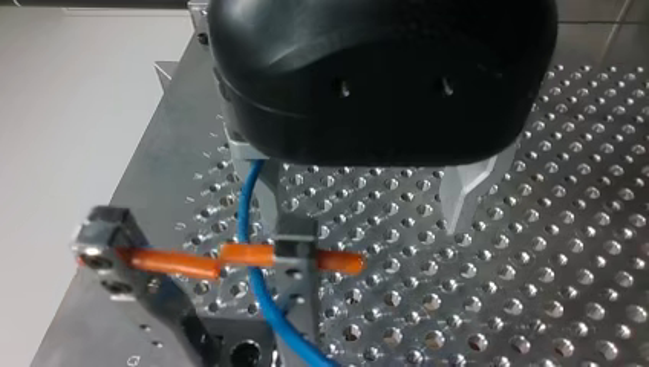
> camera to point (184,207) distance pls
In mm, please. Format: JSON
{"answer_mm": 284}
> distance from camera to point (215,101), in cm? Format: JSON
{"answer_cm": 35}
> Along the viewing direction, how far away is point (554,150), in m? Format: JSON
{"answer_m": 0.31}
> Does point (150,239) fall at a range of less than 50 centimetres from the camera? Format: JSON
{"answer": true}
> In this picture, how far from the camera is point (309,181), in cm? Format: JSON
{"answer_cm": 29}
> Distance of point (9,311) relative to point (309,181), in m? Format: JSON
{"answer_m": 0.18}
